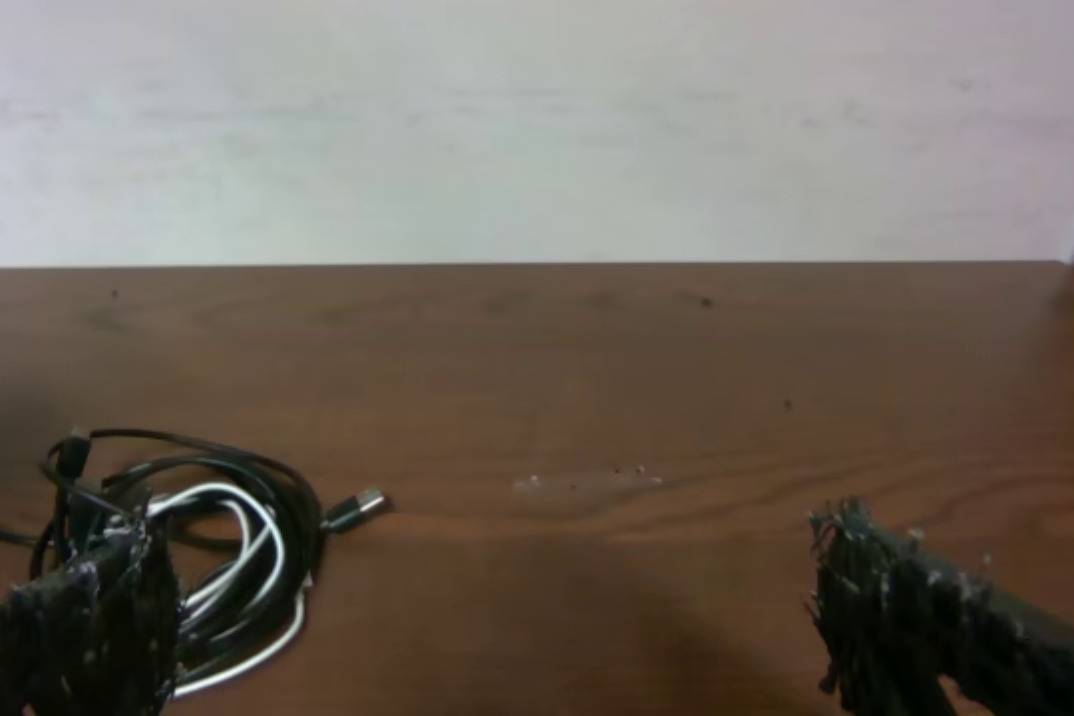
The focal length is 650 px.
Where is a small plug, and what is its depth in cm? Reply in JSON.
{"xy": [353, 514], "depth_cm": 32.6}
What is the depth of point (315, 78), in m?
0.528
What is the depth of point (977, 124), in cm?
54.2
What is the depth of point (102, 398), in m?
0.437
